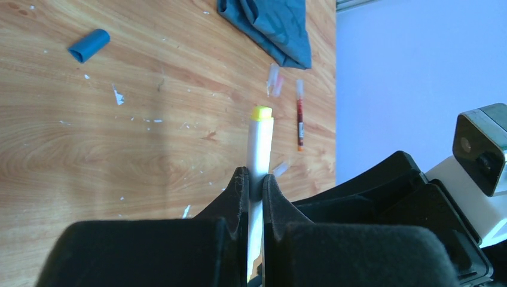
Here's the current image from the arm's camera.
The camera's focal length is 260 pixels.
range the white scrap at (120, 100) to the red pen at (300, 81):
39 cm
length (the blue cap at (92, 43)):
3 cm
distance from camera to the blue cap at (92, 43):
19 cm
